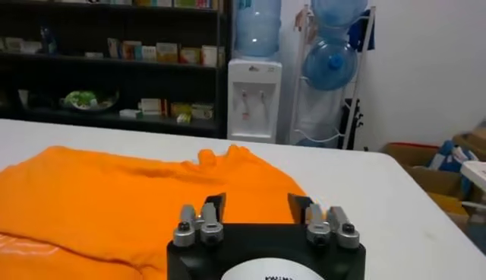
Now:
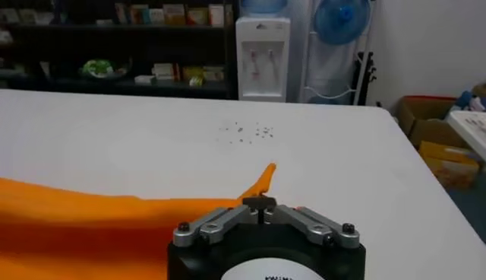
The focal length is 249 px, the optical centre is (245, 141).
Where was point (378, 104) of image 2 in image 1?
[366, 149]
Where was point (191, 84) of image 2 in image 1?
[179, 121]
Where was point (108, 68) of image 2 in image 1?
[92, 100]
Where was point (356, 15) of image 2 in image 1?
[346, 64]
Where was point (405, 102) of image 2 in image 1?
[390, 148]
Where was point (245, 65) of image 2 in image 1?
[236, 104]
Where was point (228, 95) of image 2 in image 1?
[217, 134]
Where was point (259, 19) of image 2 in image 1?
[251, 62]
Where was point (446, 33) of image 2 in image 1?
[425, 85]
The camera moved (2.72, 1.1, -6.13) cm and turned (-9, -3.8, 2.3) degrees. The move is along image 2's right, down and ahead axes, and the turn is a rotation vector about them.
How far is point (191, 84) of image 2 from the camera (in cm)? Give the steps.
In image 1: (179, 121)
Lens distortion: small
Without the rotation = (179, 121) rotated by (9, 3.8, -2.3) degrees = (193, 84)
Disparity in x = 193 - 191 = 2 px, too small to triangulate
Depth: about 169.3 cm
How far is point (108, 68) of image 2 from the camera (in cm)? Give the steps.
In image 1: (92, 100)
Lens distortion: small
Without the rotation = (92, 100) rotated by (9, 3.8, -2.3) degrees = (107, 67)
Disparity in x = 107 - 108 = -1 px, too small to triangulate
Depth: about 169.6 cm
